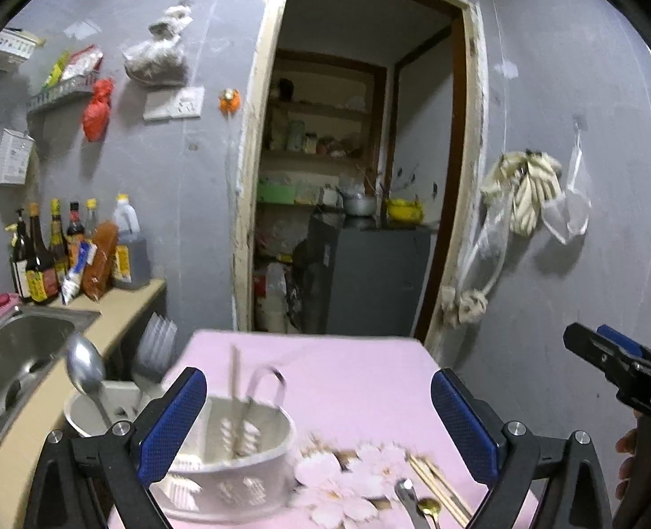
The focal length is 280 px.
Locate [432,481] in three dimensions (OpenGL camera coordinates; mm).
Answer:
(127, -245, -226)

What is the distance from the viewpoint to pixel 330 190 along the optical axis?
6.346 feet

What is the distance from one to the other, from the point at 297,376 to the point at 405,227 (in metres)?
1.057

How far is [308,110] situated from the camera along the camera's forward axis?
182.4 cm

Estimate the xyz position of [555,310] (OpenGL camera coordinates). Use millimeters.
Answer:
(647, -106, -564)

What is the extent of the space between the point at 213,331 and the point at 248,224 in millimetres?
335

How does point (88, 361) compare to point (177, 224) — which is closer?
point (88, 361)

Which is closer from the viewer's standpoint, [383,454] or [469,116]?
[383,454]

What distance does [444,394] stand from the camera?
0.086m

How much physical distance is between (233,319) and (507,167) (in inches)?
37.36

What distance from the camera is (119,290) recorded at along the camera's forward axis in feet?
1.898

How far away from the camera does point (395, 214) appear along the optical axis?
133.4 centimetres

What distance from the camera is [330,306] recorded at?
4.006 feet

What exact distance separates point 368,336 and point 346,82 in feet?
6.046

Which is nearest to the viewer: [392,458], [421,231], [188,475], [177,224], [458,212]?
[188,475]

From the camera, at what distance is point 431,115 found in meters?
1.267

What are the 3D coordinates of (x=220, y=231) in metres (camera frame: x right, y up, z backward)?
(-0.280, 0.093, -0.700)

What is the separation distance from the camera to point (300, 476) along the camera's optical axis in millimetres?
230

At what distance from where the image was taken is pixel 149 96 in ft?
1.740

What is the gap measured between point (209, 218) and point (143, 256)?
0.675 feet

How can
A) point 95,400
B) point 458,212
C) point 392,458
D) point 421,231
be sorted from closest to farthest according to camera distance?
point 95,400 < point 392,458 < point 458,212 < point 421,231

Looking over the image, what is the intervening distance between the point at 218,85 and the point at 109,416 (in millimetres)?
751

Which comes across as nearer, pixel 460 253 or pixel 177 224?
pixel 177 224
